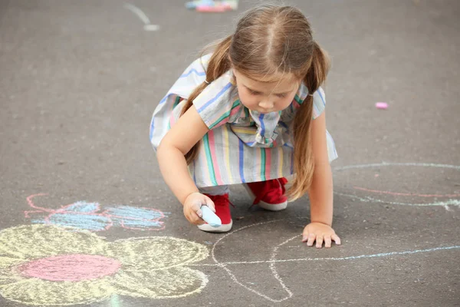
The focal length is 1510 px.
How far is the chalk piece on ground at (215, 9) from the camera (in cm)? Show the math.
Opposite edges: (195, 9), (231, 8)
True size ~ 16.0 cm
Apparent size = sqrt((231 - 195)**2 + (9 - 8)**2) = 36 px
Depth = focal length * true size / apparent size = 1510 * 16.0 / 36 = 671.1 cm
